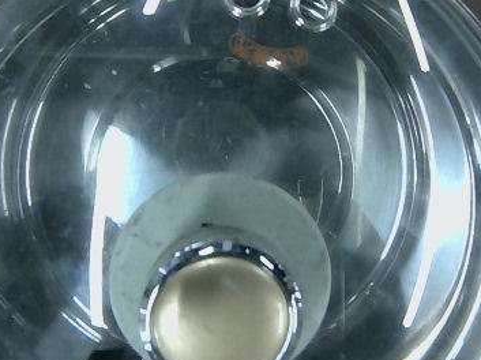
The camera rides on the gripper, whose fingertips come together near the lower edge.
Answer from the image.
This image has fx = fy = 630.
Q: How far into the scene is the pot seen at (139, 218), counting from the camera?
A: About 188 millimetres.
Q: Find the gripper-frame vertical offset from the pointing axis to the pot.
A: 28 millimetres up.
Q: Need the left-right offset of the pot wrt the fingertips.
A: 50 millimetres to the left.
